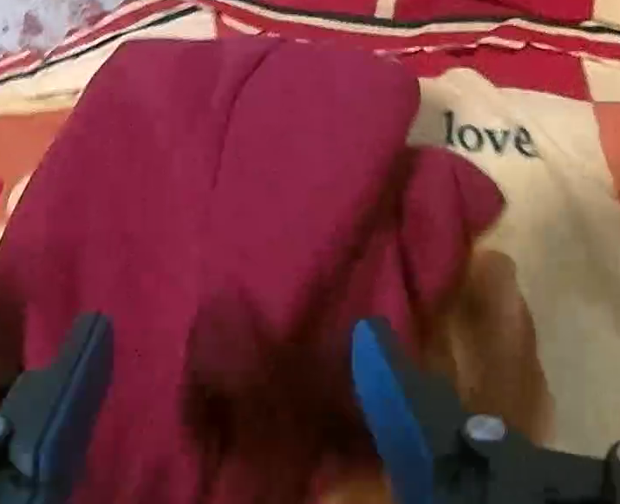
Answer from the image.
How much distance lies between the spot at pixel x=136, y=364 and the spot at pixel x=355, y=307, point to point (m)? A rough figure will do.
0.08 m
What's the depth of the spot at pixel x=22, y=22 in this frame (m)? A rough figure will do.
0.41 m
From where this photo was taken, how far away is the spot at pixel x=257, y=494 (m)? A rough figure will do.
0.16 m
I'd like the distance from the camera to the spot at pixel x=222, y=21. Give it in m. A rough figure will do.
0.35 m
